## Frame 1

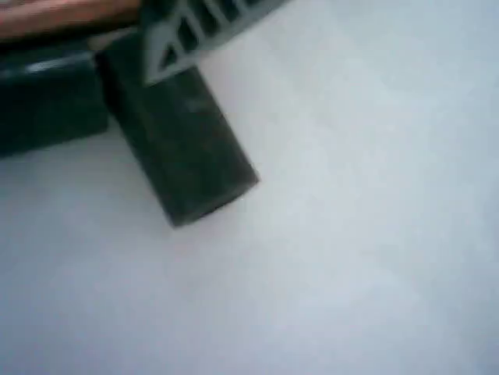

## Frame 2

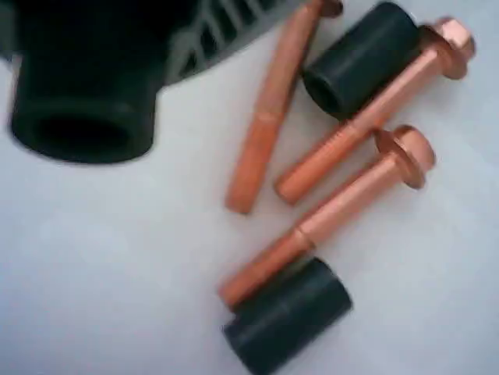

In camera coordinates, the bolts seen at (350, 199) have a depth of 23.2 cm.
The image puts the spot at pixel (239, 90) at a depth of 24.8 cm.
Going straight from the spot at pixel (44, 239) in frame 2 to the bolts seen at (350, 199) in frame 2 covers 21.2 cm.
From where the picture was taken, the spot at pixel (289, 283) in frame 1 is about 18.9 cm away.
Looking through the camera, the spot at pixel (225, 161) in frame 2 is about 25.0 cm away.
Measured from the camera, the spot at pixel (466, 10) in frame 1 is 16.9 cm away.
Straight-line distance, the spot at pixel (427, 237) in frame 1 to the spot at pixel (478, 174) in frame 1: 4.1 cm.
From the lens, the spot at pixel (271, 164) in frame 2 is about 25.1 cm away.
